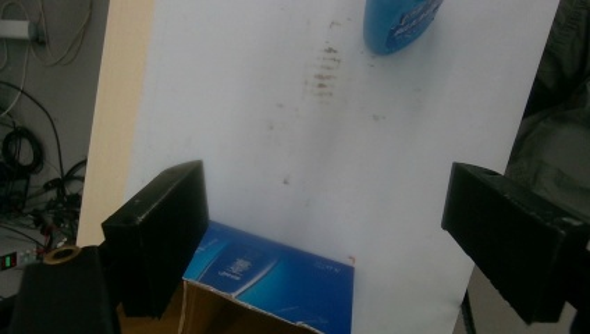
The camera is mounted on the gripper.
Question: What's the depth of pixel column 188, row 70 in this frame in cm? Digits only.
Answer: 43.0

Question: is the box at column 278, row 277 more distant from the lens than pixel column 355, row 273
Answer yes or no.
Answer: No.

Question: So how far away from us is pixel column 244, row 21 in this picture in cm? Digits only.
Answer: 40.7

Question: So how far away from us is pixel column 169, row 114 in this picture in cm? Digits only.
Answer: 44.3

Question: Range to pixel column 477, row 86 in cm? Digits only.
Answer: 35.6

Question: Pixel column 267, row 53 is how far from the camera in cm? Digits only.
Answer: 40.4

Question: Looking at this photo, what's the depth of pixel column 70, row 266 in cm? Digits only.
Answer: 6.0

